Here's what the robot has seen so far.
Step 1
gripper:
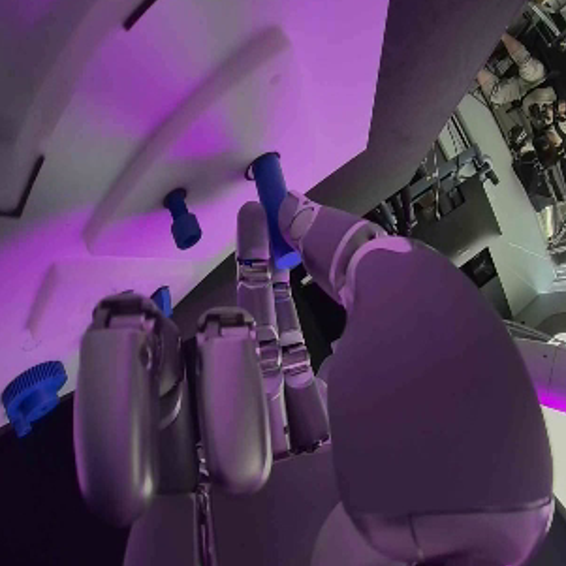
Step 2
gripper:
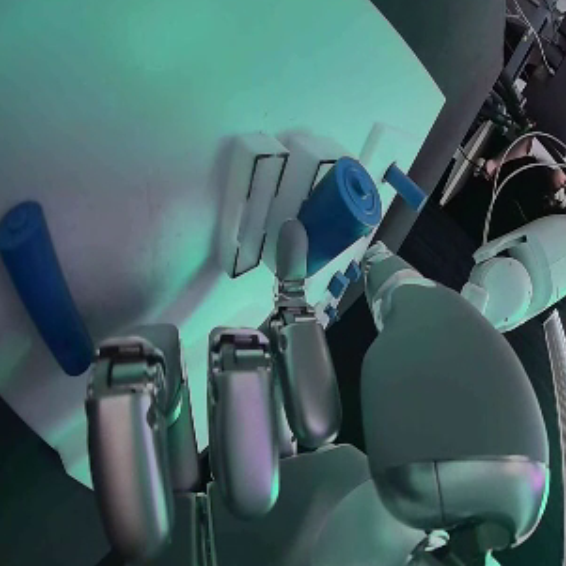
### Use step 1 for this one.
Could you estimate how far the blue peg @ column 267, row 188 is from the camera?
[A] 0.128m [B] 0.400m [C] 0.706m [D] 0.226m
A

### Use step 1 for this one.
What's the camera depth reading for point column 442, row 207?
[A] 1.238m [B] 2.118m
A

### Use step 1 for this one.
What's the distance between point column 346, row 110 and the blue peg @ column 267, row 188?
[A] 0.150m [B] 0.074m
B

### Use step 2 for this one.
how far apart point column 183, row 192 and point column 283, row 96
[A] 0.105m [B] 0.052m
B

